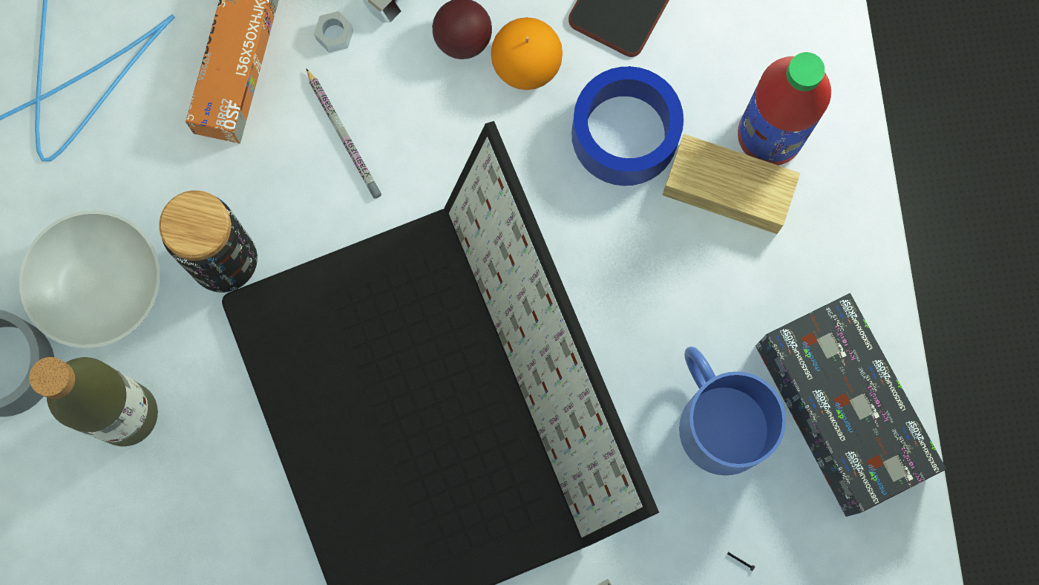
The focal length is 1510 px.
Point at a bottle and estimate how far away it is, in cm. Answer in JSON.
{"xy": [784, 108], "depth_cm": 129.2}
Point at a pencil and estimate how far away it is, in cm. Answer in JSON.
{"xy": [343, 136], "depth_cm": 142.0}
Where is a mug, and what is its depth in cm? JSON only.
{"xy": [729, 419], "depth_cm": 137.2}
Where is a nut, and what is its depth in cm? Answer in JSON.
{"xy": [331, 21], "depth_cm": 144.1}
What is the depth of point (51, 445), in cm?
136.7
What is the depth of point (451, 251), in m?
1.39
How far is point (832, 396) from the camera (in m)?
1.32
